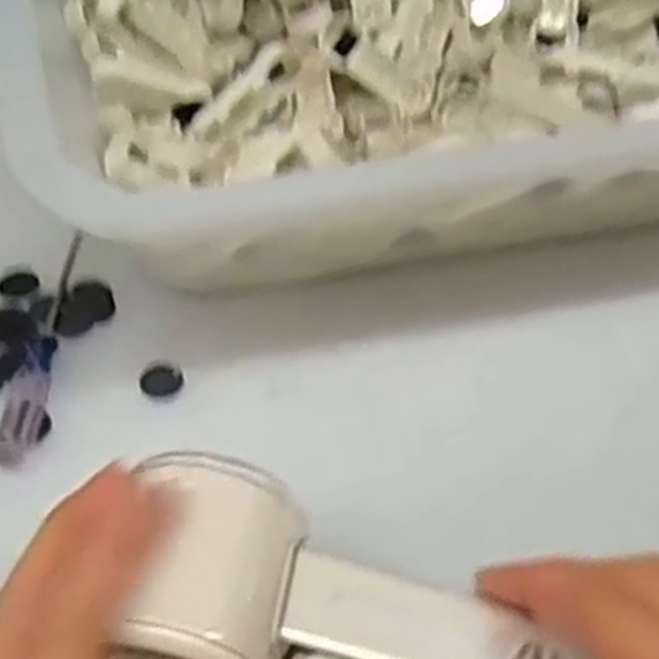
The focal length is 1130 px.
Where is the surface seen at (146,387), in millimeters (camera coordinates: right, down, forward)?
(-65, 21, 400)

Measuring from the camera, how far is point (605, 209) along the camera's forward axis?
419 millimetres

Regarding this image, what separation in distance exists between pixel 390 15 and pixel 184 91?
0.090m

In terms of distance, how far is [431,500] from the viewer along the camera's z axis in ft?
1.219

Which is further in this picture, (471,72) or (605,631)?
(471,72)

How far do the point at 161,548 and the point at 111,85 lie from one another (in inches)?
8.02

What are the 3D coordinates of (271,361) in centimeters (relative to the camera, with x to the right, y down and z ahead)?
(-2.2, 1.2, 41.7)

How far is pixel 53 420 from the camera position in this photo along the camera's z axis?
0.387 m

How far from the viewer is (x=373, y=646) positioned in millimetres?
309

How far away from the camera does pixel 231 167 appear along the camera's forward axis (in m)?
0.397

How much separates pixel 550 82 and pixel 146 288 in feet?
0.567

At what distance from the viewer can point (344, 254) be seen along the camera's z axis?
0.406 meters

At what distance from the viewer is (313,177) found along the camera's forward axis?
0.387m

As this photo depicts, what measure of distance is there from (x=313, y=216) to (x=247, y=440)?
0.266ft

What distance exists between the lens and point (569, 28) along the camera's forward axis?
45.8 centimetres

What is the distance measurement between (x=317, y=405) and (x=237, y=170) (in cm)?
8.8

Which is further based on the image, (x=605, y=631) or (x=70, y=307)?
(x=70, y=307)

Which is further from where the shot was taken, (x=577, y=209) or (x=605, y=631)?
(x=577, y=209)

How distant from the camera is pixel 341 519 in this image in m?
0.367

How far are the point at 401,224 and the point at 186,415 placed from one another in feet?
0.335

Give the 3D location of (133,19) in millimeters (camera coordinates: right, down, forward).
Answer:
(-76, -120, 441)
